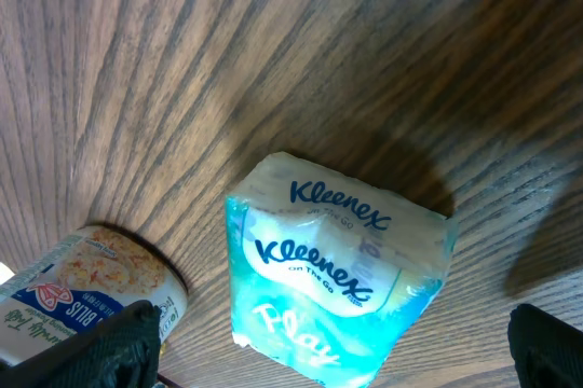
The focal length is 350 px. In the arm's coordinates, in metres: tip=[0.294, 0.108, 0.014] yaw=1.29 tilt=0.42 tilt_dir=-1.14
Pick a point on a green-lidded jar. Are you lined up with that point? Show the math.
Green-lidded jar: at (81, 296)
Going straight down, the gripper lands at: (341, 320)
Gap right in the picture ≈ -0.105 m
Gap up in the picture ≈ -0.030 m, ignoring height (the point only appears above the landing spot because of the viewpoint)
Picture right, in the arm's axes = (cos(yaw), sin(yaw)) = (cos(1.29), sin(1.29)) = (0.277, 0.961)
Picture up, in the arm's axes = (-sin(yaw), cos(yaw)) = (-0.961, 0.277)
Move = gap right × picture right + gap up × picture up = -0.105 × (0.277, 0.961) + (-0.030) × (-0.961, 0.277) = (0.000, -0.109) m
Target = tip + move = (0.294, 0.108) + (0.000, -0.109) = (0.294, -0.001) m
Length of the move = √(0.000² + (-0.109)²) = 0.109 m
Lined up (within 0.02 m)? 0.109 ≥ 0.02, so no
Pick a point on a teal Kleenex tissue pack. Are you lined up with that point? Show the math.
Teal Kleenex tissue pack: at (329, 282)
Going straight down, the gripper lands at: (341, 320)
Gap right in the picture ≈ -0.002 m
Gap up in the picture ≈ 0.019 m
Picture right, in the arm's axes = (cos(yaw), sin(yaw)) = (cos(1.29), sin(1.29)) = (0.277, 0.961)
Picture up, in the arm's axes = (-sin(yaw), cos(yaw)) = (-0.961, 0.277)
Move = gap right × picture right + gap up × picture up = -0.002 × (0.277, 0.961) + 0.019 × (-0.961, 0.277) = (-0.019, 0.003) m
Target = tip + move = (0.294, 0.108) + (-0.019, 0.003) = (0.275, 0.111) m
Length of the move = √((-0.019)² + 0.003²) = 0.019 m
Lined up (within 0.02 m)? 0.019 < 0.02, so yes
